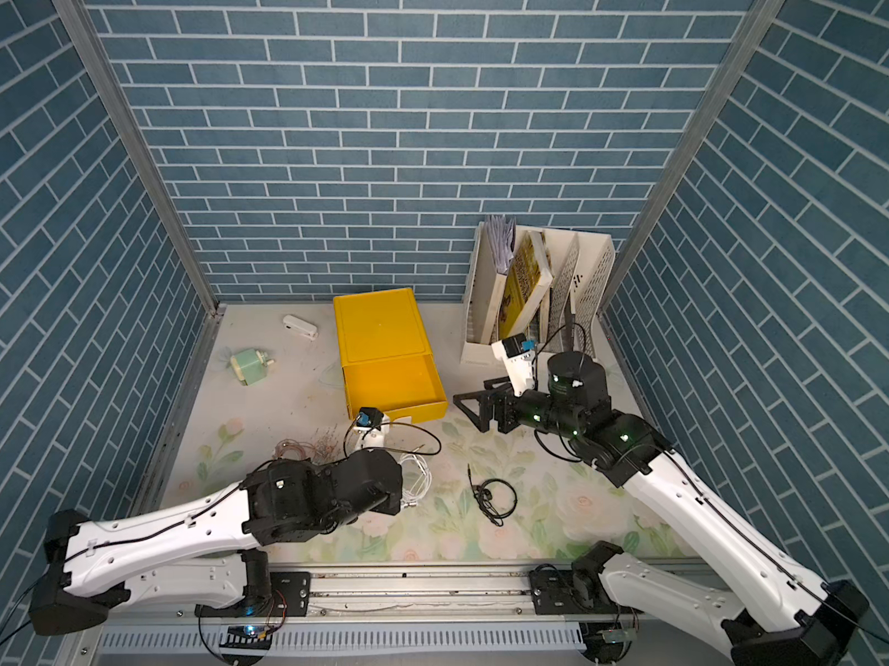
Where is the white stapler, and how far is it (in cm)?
(291, 323), 115.1 cm
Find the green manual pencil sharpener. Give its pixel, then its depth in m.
(250, 364), 0.997 m
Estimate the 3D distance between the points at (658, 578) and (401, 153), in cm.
90.2
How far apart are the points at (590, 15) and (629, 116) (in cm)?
22.6
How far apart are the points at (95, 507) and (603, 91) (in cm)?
128.8
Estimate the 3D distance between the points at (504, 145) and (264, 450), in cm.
87.1
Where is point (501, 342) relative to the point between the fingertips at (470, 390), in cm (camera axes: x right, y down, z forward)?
3.3, -8.6, -8.1
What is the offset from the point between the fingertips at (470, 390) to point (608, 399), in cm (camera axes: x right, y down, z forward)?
15.1, -1.0, -17.4
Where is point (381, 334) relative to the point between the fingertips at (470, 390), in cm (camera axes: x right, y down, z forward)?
-16.0, -10.2, 15.4
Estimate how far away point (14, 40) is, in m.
0.609
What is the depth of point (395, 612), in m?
0.744
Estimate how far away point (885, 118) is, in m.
0.551
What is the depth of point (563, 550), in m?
0.808
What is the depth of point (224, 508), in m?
0.442
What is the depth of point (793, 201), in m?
0.678
